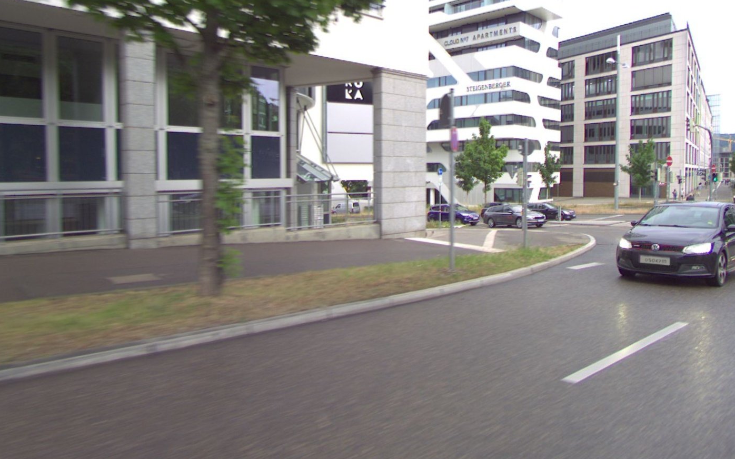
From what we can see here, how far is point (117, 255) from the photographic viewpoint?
9807 mm

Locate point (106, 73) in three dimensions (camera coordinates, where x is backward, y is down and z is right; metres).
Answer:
(-12.06, -3.56, -6.23)

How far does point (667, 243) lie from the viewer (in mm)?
9270

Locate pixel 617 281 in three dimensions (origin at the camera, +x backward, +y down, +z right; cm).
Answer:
(-930, 86, 435)

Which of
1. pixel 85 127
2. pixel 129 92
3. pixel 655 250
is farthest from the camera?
pixel 85 127

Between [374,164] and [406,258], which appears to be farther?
[374,164]

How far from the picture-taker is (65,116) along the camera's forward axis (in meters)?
11.6

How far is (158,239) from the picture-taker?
11.4 m

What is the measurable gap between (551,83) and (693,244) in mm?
72047

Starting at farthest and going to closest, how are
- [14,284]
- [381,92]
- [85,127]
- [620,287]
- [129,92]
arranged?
[381,92], [85,127], [129,92], [620,287], [14,284]

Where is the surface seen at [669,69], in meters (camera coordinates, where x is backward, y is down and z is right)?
(-72.03, -21.32, 41.76)

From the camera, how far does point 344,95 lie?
2767 cm

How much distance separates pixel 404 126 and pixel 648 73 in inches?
2872

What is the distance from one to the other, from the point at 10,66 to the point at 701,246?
16.8 metres

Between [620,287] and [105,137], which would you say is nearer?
[620,287]

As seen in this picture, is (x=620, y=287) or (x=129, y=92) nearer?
(x=620, y=287)

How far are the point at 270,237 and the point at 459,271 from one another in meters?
5.98

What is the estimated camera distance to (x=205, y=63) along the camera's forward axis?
6.16 metres

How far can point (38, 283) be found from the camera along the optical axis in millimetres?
7358

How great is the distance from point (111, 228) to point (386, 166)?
26.5ft

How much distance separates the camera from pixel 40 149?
11321 millimetres

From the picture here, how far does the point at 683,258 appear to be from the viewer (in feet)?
29.7

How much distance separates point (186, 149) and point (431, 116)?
217ft
